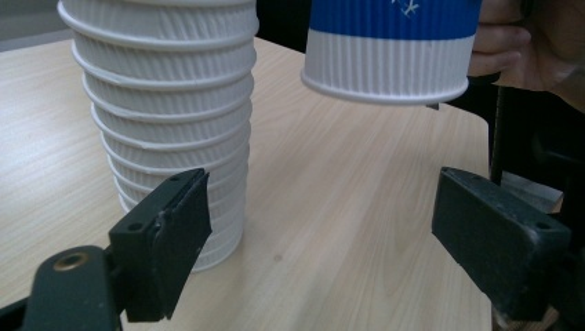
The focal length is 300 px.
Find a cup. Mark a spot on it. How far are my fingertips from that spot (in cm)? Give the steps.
Where the fingertips would meet: at (318, 185), depth ≈ 11.4 cm
Cup: at (388, 46), depth ≈ 11.0 cm
Ahead = object depth - fingertip depth = 11.0 - 11.4 = -0.4 cm
Right of the fingertips ≈ 2.6 cm
Down from the fingertips ≈ -5.1 cm
Distance = sqrt(ahead^2 + right^2 + down^2) = sqrt((-0.4)^2 + 2.6^2 + (-5.1)^2) = 5.7 cm
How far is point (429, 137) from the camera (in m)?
0.397
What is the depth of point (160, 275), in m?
0.067
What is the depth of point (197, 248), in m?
0.088
